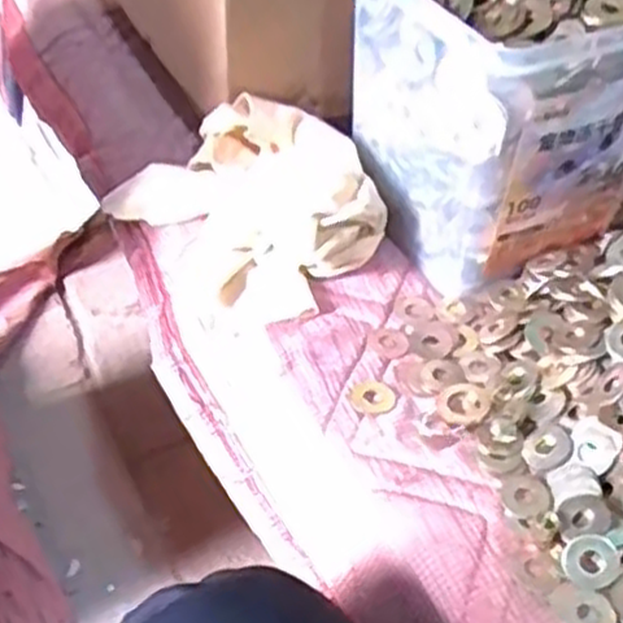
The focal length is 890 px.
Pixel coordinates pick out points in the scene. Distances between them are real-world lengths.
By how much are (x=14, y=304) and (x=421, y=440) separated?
789 mm

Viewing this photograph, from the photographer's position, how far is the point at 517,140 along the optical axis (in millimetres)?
473

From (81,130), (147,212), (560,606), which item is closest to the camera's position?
(560,606)

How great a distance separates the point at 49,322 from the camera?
1102mm

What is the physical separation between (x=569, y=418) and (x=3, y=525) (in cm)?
67.9

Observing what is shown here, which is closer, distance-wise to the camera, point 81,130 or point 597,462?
point 597,462

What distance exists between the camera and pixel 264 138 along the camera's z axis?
583mm

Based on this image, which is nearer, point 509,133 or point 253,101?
point 509,133

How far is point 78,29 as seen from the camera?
2.408 feet

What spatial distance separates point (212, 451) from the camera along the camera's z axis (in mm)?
520

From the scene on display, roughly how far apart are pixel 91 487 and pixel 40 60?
1.502 ft

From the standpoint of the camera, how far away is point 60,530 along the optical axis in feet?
3.024

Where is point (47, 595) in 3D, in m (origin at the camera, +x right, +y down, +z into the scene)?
(-0.263, 0.281, 0.861)

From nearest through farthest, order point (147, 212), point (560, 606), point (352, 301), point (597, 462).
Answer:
point (560, 606) → point (597, 462) → point (352, 301) → point (147, 212)

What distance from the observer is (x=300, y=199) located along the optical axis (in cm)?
54.4

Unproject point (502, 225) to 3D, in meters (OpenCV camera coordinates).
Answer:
(0.109, -0.049, 0.511)

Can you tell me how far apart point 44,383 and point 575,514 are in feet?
2.554

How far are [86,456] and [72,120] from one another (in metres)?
0.443

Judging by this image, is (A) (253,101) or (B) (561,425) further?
(A) (253,101)

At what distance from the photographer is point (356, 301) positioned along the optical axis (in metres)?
0.531

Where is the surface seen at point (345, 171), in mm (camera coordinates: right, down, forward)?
(21, -83, 539)

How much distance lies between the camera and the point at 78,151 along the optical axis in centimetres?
69.7

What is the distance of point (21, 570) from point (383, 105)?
621 millimetres
